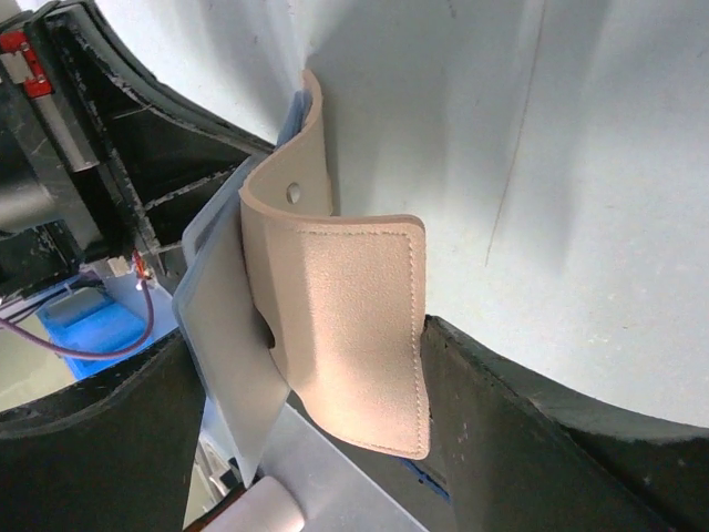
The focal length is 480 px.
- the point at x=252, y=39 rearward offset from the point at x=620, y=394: 4.7 cm.
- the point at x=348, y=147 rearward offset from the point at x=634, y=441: 16.0 cm.
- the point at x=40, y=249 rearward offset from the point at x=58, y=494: 37.4 cm.
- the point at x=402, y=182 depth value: 20.0 cm.
